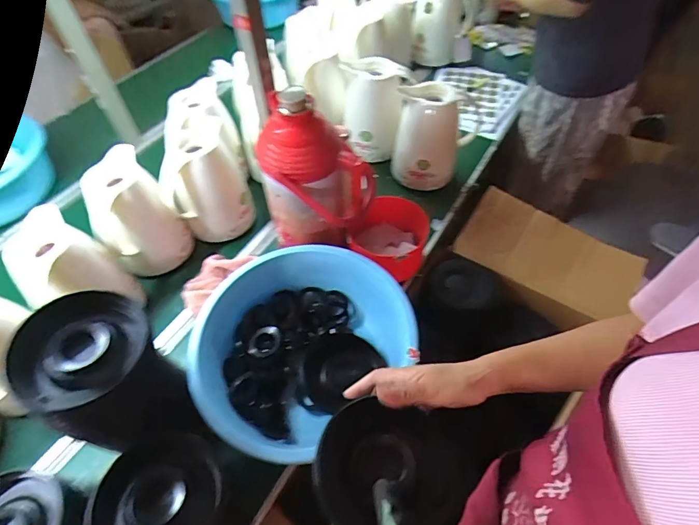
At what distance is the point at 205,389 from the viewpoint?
25.51 inches

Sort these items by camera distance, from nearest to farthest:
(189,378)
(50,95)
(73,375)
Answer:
(73,375), (189,378), (50,95)

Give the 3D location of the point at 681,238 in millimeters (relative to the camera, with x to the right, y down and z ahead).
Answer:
(759, -54, 921)

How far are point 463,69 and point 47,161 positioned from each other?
1.358 meters

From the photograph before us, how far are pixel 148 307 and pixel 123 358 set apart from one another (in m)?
0.490

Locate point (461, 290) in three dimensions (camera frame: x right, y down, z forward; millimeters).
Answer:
(261, 66, 940)

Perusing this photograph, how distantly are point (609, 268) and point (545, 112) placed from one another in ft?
1.638

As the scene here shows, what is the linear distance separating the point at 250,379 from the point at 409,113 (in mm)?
761

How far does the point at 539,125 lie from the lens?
3.949 feet

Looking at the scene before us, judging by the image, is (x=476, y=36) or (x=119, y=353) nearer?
(x=119, y=353)

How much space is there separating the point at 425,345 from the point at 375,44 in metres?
1.188

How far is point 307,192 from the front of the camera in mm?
722

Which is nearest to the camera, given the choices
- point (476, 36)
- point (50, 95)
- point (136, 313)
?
point (136, 313)

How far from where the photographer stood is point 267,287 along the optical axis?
807mm

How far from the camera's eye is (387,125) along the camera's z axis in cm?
123.2

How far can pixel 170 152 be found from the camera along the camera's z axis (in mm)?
863

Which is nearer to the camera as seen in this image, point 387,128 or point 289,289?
point 289,289

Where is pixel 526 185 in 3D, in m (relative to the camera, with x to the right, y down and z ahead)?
(0.570, -0.247, 1.302)

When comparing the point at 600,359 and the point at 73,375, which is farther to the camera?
the point at 73,375

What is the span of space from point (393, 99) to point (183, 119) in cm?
52.4

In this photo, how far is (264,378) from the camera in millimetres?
729

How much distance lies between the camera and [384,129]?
1.270 meters

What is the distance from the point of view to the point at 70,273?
70.8 centimetres
